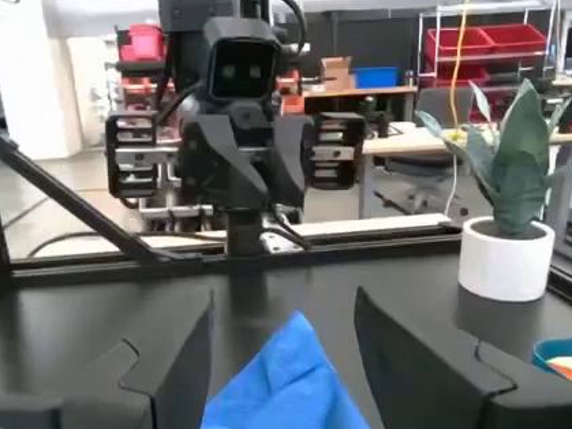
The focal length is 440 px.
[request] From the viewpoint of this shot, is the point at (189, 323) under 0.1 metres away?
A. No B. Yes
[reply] B.
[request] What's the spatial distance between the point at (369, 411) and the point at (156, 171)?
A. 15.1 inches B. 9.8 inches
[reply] B.
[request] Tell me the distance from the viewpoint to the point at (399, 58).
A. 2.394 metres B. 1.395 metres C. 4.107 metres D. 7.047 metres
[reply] C.
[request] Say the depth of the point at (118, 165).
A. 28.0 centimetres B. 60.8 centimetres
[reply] A.
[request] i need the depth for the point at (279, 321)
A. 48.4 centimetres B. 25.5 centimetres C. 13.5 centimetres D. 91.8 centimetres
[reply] A.
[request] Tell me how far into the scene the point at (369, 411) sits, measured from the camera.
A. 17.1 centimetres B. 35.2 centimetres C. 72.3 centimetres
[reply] B.
